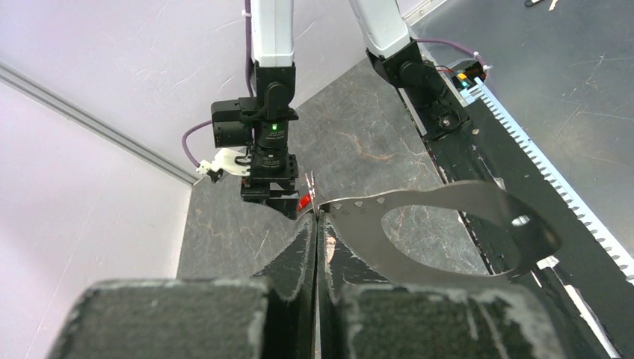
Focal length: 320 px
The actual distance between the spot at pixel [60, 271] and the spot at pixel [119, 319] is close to 843 mm.
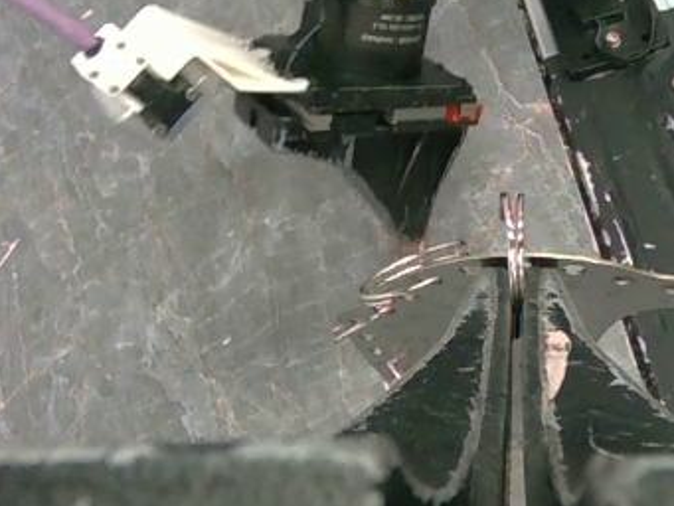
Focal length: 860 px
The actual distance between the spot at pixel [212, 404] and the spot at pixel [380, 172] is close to 182 mm.
